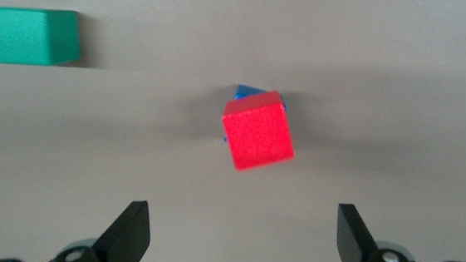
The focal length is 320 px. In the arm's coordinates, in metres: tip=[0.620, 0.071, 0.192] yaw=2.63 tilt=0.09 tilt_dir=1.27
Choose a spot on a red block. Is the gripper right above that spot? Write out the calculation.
Red block: at (253, 120)
Where the gripper would land: (250, 144)
Error right in the image ≈ 0.003 m
Error up in the image ≈ 0.020 m
Image right, in the arm's axes = (cos(yaw), sin(yaw)) = (cos(2.63), sin(2.63)) = (-0.872, 0.490)
Image up, in the arm's axes = (-sin(yaw), cos(yaw)) = (-0.490, -0.872)
Move = error right * image right + error up * image up = 0.003 * (-0.872, 0.490) + 0.020 * (-0.490, -0.872) = (-0.012, -0.016) m
Goal = tip + move = (0.620, 0.071) + (-0.012, -0.016) = (0.608, 0.055) m
Distance to move = sqrt((-0.012)^2 + (-0.016)^2) = 0.02000 m
Lined up (within 0.02 m)? 0.02000 >= 0.02, so no
